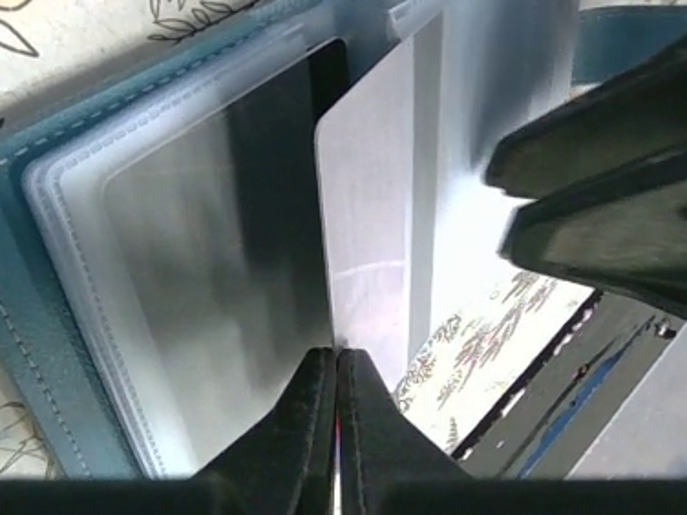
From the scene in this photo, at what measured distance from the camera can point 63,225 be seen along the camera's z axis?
11.1 cm

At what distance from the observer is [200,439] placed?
0.156m

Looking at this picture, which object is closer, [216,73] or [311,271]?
[216,73]

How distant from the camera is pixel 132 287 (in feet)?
0.411

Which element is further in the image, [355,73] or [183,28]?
[355,73]

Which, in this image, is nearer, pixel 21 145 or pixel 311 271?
pixel 21 145

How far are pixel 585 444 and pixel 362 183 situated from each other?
0.312 meters

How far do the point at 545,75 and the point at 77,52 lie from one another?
114 mm

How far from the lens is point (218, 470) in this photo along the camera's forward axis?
8.7cm

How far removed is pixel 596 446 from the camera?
425 millimetres

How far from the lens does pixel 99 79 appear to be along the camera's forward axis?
118mm

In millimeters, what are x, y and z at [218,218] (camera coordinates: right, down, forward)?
(-21, -7, 134)

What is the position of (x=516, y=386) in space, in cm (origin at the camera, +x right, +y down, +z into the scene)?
(6.8, 5.1, 30.8)

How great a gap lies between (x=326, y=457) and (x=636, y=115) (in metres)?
0.109

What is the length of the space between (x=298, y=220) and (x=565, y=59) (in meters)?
0.085

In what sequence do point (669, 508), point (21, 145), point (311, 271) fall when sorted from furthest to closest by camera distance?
point (311, 271)
point (21, 145)
point (669, 508)

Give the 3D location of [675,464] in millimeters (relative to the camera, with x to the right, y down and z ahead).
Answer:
(283, 177, 664)

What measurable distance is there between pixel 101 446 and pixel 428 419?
0.451ft

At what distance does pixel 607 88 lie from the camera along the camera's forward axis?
16.9 centimetres

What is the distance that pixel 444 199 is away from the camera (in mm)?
174

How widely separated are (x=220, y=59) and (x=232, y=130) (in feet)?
0.039

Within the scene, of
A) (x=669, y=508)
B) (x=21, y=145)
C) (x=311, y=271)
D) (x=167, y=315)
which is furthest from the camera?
(x=311, y=271)

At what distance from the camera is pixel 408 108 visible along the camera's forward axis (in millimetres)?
148
